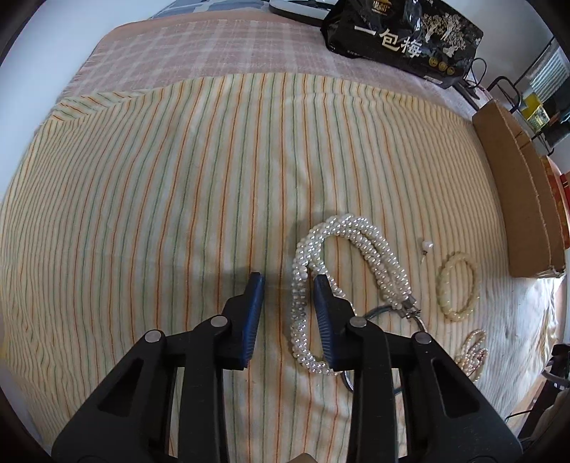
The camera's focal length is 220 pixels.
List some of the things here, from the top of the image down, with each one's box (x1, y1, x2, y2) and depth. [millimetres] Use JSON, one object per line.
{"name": "pearl necklace", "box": [290, 214, 411, 375], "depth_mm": 126}
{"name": "pearl earring", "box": [420, 240, 434, 263], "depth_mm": 137}
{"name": "pearl necklace", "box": [436, 252, 480, 322], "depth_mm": 130}
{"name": "dark metal ring", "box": [341, 305, 427, 395], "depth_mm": 106}

